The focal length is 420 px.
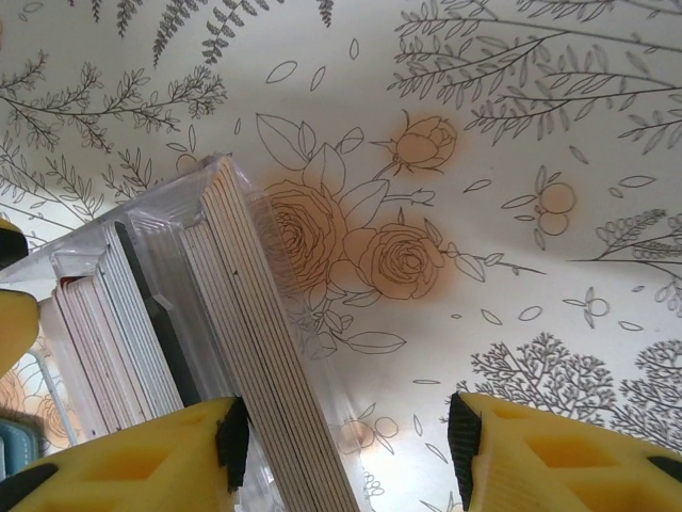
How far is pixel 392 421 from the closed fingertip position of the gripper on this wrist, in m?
0.065

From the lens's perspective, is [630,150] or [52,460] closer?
[52,460]

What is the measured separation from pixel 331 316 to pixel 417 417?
48 mm

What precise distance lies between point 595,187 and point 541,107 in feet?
0.097

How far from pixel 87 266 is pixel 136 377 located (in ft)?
0.112

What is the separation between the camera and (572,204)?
128mm

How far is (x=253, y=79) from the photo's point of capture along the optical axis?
0.482 ft

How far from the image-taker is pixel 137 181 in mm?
163

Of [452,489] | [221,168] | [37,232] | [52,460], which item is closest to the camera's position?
[52,460]

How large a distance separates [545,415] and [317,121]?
0.112 m

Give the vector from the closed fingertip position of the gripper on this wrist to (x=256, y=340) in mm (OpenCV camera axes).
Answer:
(-21, -16, 1)

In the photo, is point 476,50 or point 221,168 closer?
point 221,168

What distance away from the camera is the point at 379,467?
15.5 cm

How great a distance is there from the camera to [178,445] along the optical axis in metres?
0.068

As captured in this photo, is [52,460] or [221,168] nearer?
[52,460]

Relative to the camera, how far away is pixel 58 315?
112 mm

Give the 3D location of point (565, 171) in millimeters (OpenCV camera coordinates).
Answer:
(68, -26, 128)

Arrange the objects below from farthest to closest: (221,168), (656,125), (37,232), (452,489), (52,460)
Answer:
(37,232), (452,489), (656,125), (221,168), (52,460)

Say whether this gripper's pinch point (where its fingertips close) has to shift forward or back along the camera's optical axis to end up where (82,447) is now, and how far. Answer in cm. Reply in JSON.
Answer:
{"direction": "back", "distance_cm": 2.6}

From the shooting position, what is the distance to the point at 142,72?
157mm

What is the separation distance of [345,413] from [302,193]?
3.25 inches

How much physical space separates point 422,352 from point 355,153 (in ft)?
0.239

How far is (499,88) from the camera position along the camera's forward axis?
0.129 meters

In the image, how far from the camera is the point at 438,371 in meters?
0.145

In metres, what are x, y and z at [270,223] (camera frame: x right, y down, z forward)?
(-0.026, -0.011, 0.147)

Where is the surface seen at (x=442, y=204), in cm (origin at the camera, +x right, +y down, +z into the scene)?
(3.3, -1.7, 13.8)

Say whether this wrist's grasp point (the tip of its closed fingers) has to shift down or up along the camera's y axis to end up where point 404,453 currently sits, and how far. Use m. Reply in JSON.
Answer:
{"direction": "down", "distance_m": 0.037}
